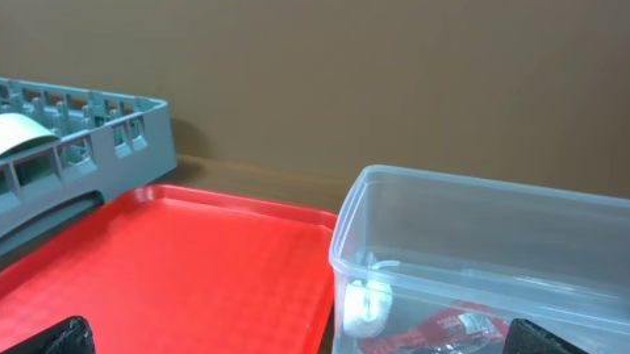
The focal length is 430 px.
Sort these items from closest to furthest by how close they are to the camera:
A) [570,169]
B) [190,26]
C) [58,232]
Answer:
[58,232]
[570,169]
[190,26]

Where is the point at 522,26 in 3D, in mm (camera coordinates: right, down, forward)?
(241, -174, 505)

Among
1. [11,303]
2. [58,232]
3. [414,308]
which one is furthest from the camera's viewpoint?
[58,232]

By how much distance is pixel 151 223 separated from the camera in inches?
19.35

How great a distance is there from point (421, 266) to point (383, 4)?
324 mm

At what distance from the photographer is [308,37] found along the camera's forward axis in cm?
58.1

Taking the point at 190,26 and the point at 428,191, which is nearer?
the point at 428,191

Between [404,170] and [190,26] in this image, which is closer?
[404,170]

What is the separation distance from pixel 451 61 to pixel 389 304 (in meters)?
0.361

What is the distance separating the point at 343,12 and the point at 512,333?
0.525 metres

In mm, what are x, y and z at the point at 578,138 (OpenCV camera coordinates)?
(321, -47, 532)

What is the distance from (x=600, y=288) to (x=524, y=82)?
249 mm

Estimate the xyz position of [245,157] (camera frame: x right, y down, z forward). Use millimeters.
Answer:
(-112, -31, 678)

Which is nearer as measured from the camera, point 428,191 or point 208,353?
point 208,353

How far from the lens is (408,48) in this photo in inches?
21.63

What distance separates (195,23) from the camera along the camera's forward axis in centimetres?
61.9

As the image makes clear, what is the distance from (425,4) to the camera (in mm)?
526

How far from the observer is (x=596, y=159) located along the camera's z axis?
53.5cm

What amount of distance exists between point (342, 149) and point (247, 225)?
0.199 metres

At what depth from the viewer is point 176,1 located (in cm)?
61.5

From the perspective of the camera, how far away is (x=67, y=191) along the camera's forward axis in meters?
0.470

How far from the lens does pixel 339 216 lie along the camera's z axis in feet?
1.082

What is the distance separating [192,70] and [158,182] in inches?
7.11
